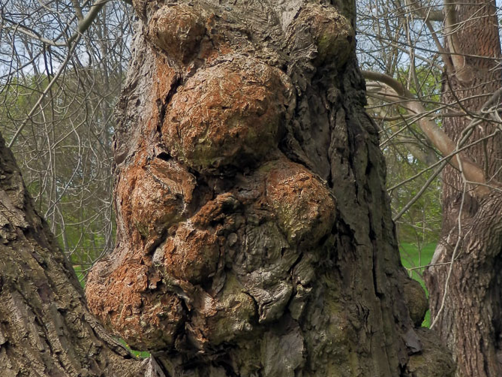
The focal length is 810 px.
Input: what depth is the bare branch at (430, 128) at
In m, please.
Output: 3.35 meters
